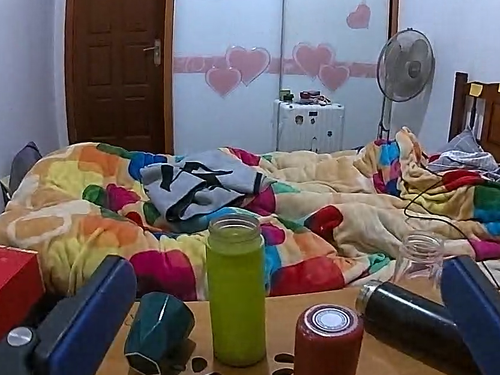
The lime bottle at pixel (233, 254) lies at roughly 353 millimeters from the camera.
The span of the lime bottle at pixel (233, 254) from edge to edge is 61 millimeters.
